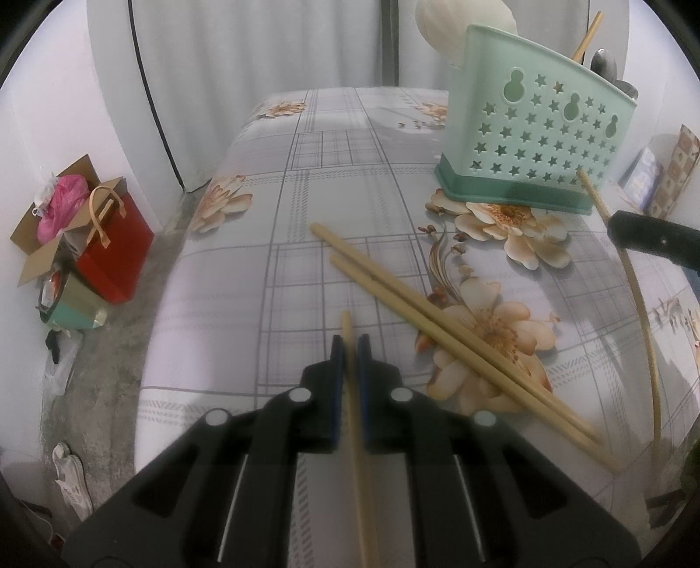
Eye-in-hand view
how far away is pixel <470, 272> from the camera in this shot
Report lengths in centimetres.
15.8 centimetres
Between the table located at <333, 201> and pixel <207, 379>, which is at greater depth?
the table located at <333, 201>
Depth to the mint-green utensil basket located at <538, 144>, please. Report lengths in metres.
0.154 metres
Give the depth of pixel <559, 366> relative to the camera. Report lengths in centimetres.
11.5 centimetres
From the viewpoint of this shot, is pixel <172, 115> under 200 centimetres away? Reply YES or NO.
YES
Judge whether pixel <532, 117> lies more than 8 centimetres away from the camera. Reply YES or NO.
YES
